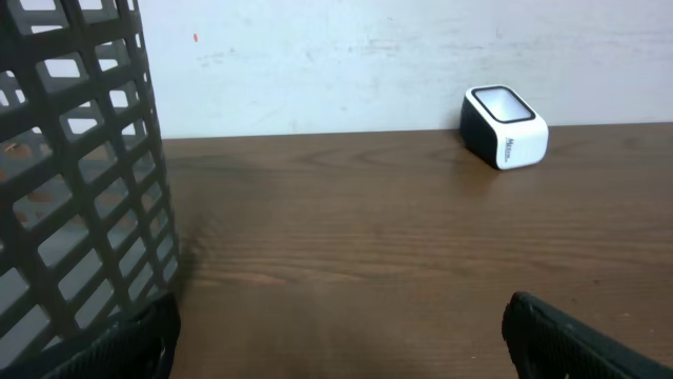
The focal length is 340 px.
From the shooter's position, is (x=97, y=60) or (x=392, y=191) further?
(x=392, y=191)

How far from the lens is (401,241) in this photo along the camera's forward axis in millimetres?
366

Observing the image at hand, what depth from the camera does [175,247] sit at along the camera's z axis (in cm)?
27.6

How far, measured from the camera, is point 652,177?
18.40 inches

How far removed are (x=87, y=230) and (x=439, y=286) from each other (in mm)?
270

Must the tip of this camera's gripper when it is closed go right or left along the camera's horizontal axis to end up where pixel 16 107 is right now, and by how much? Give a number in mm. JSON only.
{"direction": "left", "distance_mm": 123}

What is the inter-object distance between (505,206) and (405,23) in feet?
1.015

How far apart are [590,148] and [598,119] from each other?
123 millimetres

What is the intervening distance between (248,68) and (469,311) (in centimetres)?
46.5

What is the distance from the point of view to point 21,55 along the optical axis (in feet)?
0.424

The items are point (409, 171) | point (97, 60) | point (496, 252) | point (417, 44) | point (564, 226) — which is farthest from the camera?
point (417, 44)

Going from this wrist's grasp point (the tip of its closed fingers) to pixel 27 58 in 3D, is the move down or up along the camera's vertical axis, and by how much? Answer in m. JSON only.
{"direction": "up", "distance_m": 0.085}

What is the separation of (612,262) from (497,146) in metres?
0.190

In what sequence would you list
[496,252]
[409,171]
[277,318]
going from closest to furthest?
[277,318]
[496,252]
[409,171]

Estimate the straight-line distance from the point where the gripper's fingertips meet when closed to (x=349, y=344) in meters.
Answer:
0.192

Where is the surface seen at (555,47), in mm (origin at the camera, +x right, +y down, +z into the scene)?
(350, -230, 549)

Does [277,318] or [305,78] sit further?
[305,78]

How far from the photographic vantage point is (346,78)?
0.556m

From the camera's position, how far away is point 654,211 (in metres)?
0.403

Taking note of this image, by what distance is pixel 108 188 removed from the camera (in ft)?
0.640

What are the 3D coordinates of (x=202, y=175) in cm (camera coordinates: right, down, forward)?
(-19.8, -2.1, 48.9)

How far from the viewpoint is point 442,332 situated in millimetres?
274

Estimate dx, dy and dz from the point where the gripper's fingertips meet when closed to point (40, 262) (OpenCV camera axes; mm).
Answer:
(-128, -2, 50)

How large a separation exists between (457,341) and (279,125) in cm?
44.7

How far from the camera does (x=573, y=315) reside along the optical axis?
11.23 inches

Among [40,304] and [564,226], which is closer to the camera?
[40,304]

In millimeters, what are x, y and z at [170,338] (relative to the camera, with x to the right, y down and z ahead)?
(-48, 42, 96)
